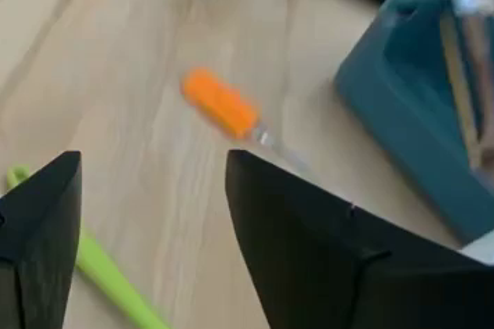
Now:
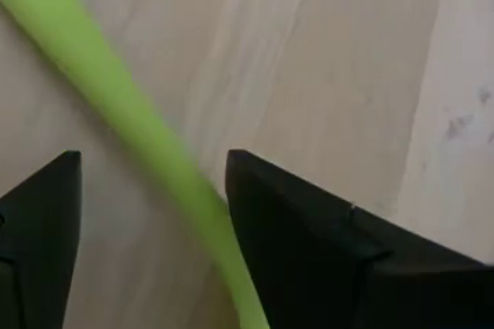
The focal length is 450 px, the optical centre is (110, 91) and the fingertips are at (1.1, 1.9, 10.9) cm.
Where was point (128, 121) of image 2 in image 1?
[126, 300]
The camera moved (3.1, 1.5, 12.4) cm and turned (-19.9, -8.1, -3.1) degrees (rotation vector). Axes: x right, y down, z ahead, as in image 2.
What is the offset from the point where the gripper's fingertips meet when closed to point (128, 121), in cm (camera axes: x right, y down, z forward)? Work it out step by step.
Match in image 1: (126, 300)
Lens distortion: small
Corrected for the turn = (126, 300) rotated by (19.9, 8.1, 3.1) degrees = (180, 134)
Disparity in x = 180 - 128 = 52 px
Pixels from centre = 180 - 110 = 70 px
Depth = (focal length · move right - pixels from centre · move ahead) / disparity = (450 · 3.1 - 70 · 12.4) / 52 = (1395 - 868) / 52 = 527 / 52 = 10.1 cm
Right of the camera = (x - centre x) · depth / focal length = (128 - 110) · 10.1 / 450 = 0.4 cm
Down from the camera = (y - centre y) · depth / focal length = (121 - 91) · 10.1 / 450 = 0.7 cm
From the fingertips = (right, down, depth) - fingertips = (0.4, 0.7, 10.1) - (1.1, 1.9, 10.9) = (-0.7, -1.2, -0.8) cm
Between the fingers? maybe
